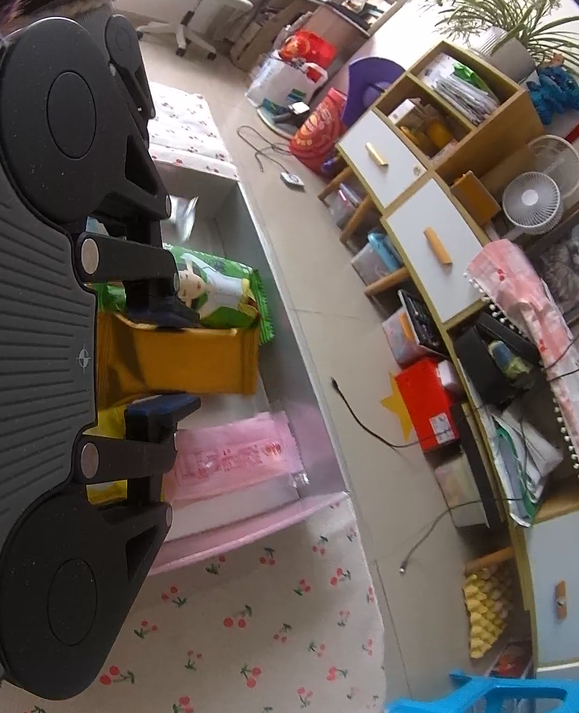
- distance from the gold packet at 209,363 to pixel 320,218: 112.4 cm.
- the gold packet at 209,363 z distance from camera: 13.6 cm.
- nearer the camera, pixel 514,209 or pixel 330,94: Pixel 514,209.
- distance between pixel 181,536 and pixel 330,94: 155.6 cm.
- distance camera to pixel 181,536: 16.2 cm.
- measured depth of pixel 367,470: 72.6 cm.
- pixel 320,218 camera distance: 114.1 cm.
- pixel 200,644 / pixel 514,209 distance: 106.7 cm.
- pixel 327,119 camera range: 117.0 cm.
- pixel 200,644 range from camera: 13.6 cm.
